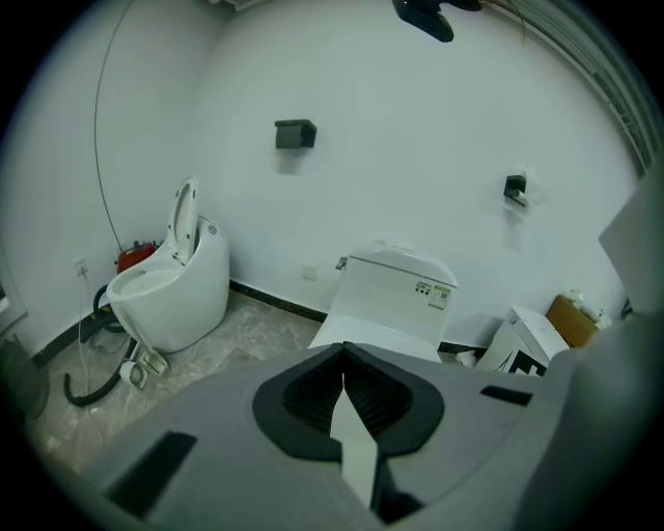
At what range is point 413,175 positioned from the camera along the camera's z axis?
1.973 feet

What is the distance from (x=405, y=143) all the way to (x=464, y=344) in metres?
1.268

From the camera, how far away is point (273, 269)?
95.9 cm

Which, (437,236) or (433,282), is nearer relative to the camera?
(433,282)

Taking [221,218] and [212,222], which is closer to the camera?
[212,222]

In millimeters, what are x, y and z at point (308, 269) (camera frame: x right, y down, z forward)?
(-165, 18, 896)

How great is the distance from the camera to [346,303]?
521 millimetres

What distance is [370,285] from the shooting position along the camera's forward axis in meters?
0.493

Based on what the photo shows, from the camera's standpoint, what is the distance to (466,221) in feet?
2.004

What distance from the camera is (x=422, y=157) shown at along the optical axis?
0.559 meters

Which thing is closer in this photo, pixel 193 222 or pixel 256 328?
pixel 193 222

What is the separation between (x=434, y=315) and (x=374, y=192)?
566mm

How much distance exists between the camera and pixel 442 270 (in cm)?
41.7

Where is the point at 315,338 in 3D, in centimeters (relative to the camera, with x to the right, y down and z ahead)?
(-5.2, 17.8, 36.1)

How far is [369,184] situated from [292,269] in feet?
2.082

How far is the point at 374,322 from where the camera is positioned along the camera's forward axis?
50.5cm

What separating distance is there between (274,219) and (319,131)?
517 millimetres

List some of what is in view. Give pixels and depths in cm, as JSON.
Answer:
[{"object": "plain white wall", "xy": [415, 156], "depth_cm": 56.5}, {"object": "black baseboard", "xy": [283, 305], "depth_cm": 103.4}]
